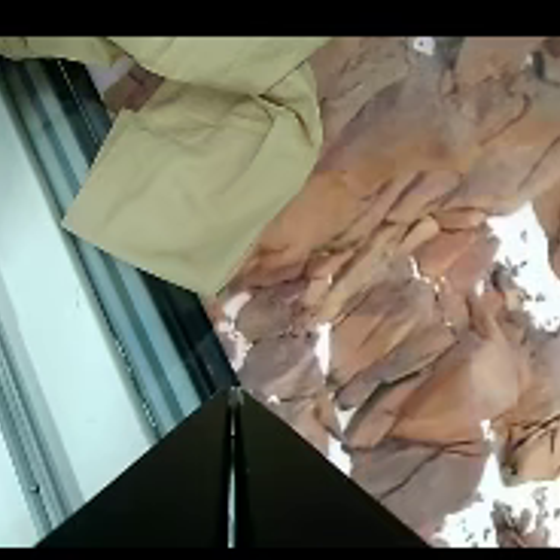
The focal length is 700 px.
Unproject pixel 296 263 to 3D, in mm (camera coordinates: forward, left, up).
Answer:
(464, -11, 11)

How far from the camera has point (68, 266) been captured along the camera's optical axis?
0.542 metres

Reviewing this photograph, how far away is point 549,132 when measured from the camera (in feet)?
1.418

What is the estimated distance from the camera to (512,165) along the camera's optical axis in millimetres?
436

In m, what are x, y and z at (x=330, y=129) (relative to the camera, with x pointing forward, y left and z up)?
(0.479, -0.033, 0.101)

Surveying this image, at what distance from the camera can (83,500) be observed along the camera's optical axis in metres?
0.487

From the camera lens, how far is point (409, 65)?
1.540 feet

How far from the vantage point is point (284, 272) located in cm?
46.6

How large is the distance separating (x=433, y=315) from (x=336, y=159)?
0.401 feet

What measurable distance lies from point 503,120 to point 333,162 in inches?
4.17

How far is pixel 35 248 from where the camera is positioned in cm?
55.7

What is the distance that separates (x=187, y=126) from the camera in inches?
19.85

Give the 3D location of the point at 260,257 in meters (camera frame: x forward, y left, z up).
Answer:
(0.476, 0.014, 0.015)

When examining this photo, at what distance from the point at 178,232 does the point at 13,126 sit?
0.714 ft

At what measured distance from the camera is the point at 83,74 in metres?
0.581

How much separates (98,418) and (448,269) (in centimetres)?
26.5

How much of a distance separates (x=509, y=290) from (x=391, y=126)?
0.429 ft

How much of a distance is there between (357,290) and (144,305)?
16.1 cm
